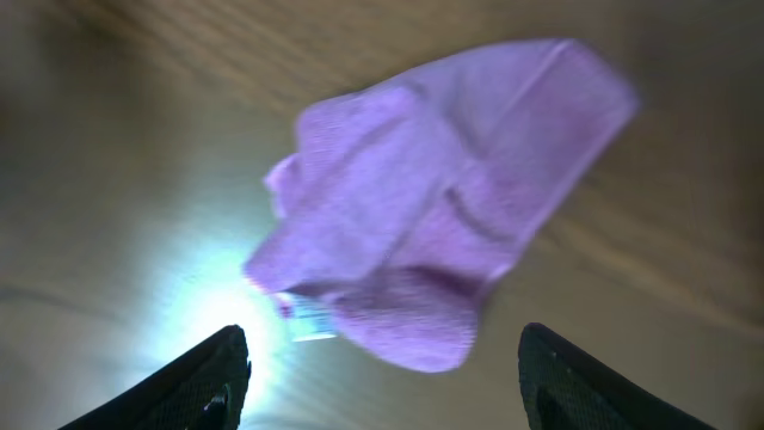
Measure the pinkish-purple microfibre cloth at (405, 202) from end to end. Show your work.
True span ≈ 22.0 cm
Edge pixels: (330, 312), (516, 43)
Apparent span = √((516 − 330)² + (312 − 43)²) = 327 px
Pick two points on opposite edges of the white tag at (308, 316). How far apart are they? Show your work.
True span ≈ 3.2 cm
Edge pixels: (303, 297), (314, 339)
Apparent span = √((314 − 303)² + (339 − 297)²) = 43 px
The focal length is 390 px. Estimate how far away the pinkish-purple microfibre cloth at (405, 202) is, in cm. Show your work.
Depth = focal length × true span ÷ apparent span = 390 × 22.0 ÷ 327 = 26.2 cm
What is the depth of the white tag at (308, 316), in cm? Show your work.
Depth = focal length × true span ÷ apparent span = 390 × 3.2 ÷ 43 = 29.0 cm
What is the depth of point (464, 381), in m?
0.269
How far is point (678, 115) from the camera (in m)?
0.252
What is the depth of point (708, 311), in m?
0.258
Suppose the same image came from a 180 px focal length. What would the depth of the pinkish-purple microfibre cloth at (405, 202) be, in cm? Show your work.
Depth = focal length × true span ÷ apparent span = 180 × 22.0 ÷ 327 = 12.1 cm
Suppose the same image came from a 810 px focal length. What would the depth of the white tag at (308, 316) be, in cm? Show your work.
Depth = focal length × true span ÷ apparent span = 810 × 3.2 ÷ 43 = 60.3 cm
